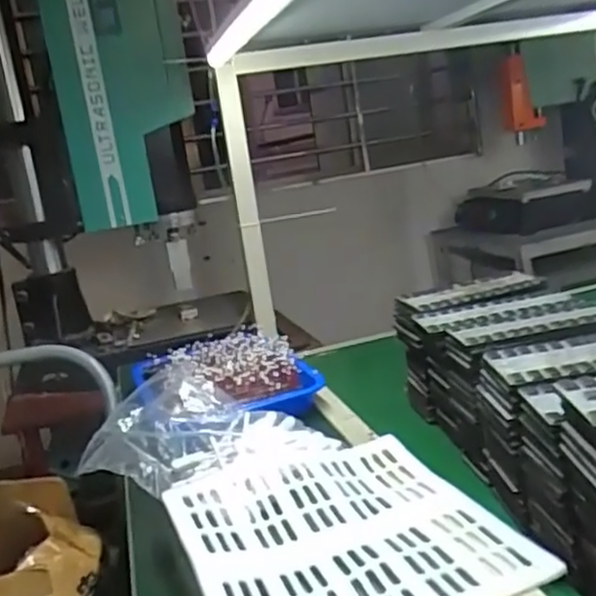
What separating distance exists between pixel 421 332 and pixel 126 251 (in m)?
0.937

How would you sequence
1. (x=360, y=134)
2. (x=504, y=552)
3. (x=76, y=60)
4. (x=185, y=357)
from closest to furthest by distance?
1. (x=504, y=552)
2. (x=185, y=357)
3. (x=76, y=60)
4. (x=360, y=134)

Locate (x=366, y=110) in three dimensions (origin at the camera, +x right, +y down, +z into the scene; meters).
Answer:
(0.244, -0.673, 2.375)

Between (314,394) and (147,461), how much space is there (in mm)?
263

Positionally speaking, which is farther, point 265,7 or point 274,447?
point 265,7

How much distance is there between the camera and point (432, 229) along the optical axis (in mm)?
2407

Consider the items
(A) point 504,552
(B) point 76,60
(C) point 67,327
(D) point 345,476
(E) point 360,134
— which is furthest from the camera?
(E) point 360,134

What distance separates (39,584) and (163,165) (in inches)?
38.33

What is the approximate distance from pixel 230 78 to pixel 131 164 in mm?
352

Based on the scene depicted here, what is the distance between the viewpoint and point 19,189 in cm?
159.1

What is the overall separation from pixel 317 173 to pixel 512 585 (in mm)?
1863

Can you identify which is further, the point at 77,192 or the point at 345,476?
the point at 77,192

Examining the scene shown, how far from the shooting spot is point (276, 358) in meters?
1.042

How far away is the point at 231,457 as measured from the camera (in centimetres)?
79.8

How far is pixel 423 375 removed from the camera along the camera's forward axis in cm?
90.6

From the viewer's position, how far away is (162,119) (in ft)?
4.906

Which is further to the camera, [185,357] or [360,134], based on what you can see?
[360,134]

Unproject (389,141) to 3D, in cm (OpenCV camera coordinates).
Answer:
(33.1, -56.9, 240.7)

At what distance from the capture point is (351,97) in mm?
2393

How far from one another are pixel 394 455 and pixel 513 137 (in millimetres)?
1787

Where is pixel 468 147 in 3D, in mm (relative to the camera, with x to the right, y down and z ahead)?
(625, -552, 2428)

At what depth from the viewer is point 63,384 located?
58.23 inches

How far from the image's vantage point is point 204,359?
1.121m
